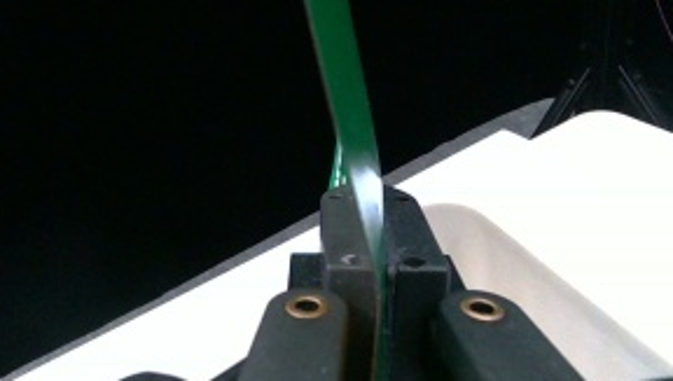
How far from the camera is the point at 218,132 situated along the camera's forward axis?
93.1 centimetres

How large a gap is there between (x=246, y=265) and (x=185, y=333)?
0.065 metres

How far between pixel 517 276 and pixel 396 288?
0.158 m

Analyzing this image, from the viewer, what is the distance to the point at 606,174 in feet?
1.351

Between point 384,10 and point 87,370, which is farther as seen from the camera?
point 384,10

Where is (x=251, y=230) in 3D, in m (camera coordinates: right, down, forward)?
(-0.184, 0.085, 1.083)

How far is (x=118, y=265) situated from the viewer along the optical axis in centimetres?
99.1

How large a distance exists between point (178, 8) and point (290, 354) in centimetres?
83.1

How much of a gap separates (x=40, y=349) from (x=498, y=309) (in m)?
1.190

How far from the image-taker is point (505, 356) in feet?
0.202

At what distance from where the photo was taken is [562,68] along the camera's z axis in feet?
4.308

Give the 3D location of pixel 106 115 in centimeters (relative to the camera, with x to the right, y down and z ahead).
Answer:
(-38.6, -12.5, 83.0)

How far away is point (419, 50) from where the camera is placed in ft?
3.654

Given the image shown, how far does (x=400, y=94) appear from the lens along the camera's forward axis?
1155 millimetres

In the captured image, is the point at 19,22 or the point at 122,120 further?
the point at 122,120

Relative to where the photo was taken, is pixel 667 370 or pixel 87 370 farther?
pixel 87 370

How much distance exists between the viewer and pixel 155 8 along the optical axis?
2.553 ft

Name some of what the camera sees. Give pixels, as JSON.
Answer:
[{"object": "thin green sheet", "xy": [342, 127]}]
